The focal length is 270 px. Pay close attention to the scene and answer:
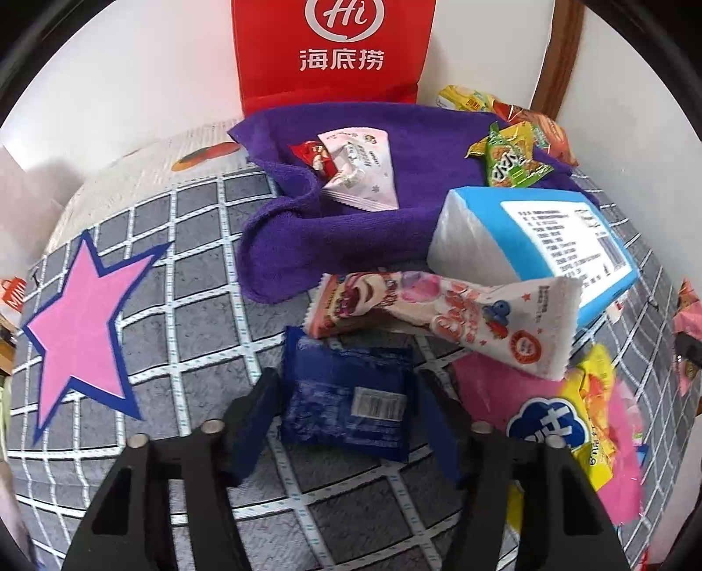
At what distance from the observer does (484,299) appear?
0.286ft

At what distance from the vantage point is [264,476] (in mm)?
95

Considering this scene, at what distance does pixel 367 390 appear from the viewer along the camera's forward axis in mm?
114

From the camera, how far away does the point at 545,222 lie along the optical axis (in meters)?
0.107

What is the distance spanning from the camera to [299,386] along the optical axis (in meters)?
0.114

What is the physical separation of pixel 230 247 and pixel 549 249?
0.180 meters

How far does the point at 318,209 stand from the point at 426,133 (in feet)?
0.777

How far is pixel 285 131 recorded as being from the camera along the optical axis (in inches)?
8.64

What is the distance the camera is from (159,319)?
130 millimetres

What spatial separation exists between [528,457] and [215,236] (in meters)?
0.202

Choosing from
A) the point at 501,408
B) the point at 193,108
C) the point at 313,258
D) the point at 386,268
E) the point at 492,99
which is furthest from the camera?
the point at 492,99

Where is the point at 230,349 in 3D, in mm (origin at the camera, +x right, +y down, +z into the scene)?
(-59, 22, 125)

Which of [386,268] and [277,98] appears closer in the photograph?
[386,268]

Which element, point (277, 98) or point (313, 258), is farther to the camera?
point (277, 98)

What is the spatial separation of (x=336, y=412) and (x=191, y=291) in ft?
0.353

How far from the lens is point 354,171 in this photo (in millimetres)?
159

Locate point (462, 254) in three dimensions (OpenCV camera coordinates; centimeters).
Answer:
(5.7, -2.5, 12.4)
